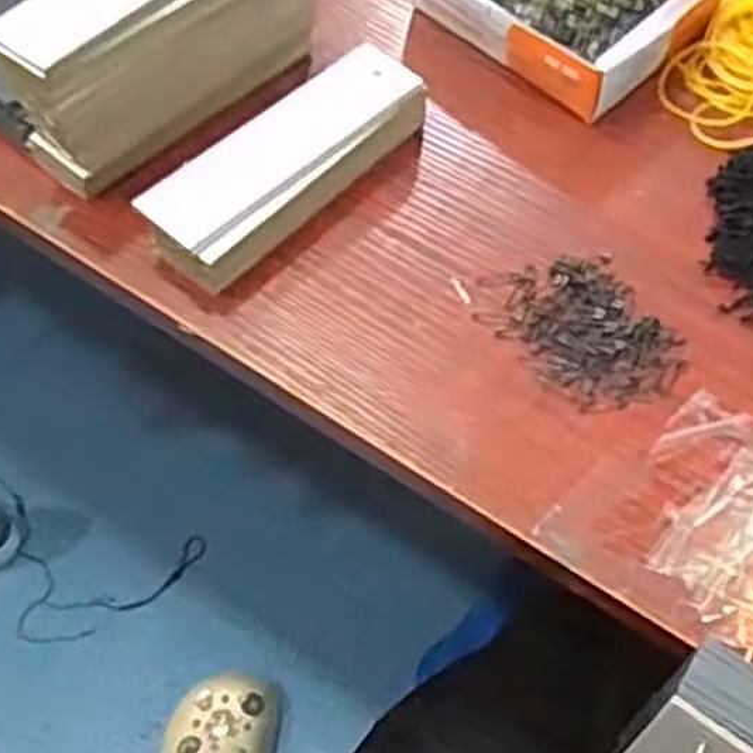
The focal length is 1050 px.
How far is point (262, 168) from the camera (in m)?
0.40
